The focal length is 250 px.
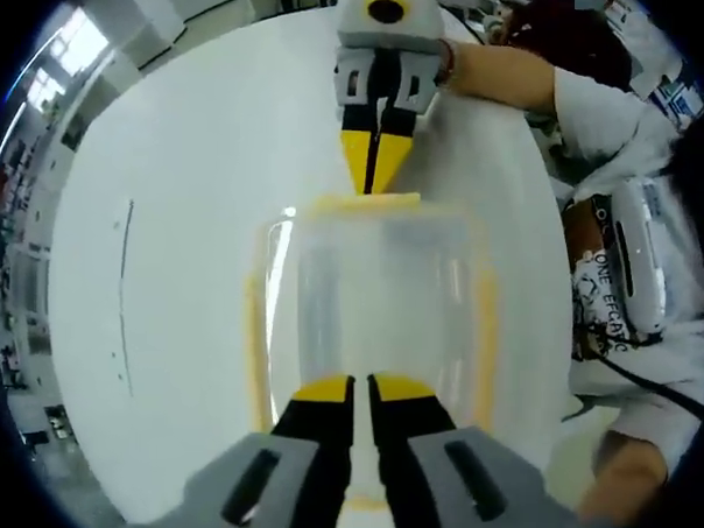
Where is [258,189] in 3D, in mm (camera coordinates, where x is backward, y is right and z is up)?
(-231, -96, 76)

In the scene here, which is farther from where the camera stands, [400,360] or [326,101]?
[326,101]

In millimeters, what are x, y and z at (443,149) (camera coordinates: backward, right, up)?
(-222, 94, 118)

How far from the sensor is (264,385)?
0.655ft

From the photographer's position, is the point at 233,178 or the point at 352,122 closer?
the point at 352,122

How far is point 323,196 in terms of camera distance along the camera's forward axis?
0.223 meters

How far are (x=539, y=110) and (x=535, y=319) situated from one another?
27.6 cm

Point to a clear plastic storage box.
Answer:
[370,296]

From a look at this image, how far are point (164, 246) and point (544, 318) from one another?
0.429m

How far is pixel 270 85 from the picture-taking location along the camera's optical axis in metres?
0.259

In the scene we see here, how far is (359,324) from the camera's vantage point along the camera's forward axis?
0.203m

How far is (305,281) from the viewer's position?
212mm

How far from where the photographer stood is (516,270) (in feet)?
0.647

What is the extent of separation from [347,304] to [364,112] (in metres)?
0.150

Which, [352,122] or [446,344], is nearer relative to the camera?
[352,122]

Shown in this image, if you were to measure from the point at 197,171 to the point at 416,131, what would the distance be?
0.262 meters

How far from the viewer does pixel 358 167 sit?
5.64 inches

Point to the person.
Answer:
[614,112]

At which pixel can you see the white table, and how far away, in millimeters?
(178, 273), 225 millimeters

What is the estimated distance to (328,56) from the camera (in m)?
0.261
